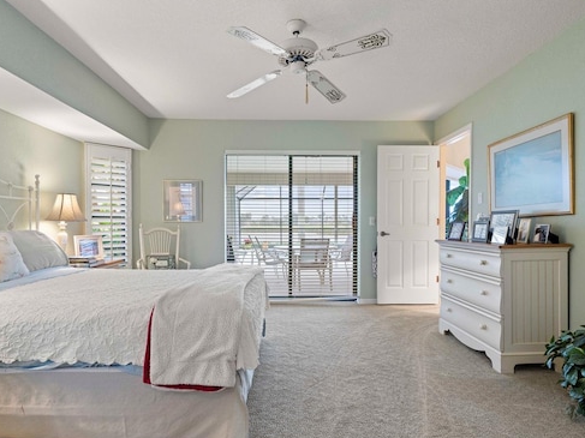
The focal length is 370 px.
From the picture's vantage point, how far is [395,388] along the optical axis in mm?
2458

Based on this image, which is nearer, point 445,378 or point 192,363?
point 192,363

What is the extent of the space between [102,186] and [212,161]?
1.43 meters

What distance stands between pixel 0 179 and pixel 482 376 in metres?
4.17

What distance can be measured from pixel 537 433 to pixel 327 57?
259 centimetres

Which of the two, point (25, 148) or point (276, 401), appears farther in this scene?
point (25, 148)

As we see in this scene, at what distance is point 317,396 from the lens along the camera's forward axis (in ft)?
7.62

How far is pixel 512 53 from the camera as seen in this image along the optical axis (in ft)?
10.2

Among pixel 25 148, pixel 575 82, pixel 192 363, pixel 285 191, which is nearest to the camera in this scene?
pixel 192 363

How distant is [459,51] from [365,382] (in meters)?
2.71

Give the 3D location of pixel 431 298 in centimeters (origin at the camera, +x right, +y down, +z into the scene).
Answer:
(187, 107, 494)

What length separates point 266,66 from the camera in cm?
331

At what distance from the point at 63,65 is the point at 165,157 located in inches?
84.5

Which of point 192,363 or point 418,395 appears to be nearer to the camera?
point 192,363

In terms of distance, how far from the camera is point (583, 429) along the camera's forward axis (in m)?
1.97

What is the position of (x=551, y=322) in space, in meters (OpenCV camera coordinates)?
(1.93, 0.77, 2.74)

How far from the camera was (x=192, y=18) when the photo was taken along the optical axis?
253 centimetres

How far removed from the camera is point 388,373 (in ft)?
8.84

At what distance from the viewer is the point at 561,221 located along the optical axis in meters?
2.82

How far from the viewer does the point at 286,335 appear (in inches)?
141

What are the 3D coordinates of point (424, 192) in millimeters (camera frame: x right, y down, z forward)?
(1779, -352, 4986)

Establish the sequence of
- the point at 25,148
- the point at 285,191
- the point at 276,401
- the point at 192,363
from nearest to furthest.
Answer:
1. the point at 192,363
2. the point at 276,401
3. the point at 25,148
4. the point at 285,191

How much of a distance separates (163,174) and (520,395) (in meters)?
4.58
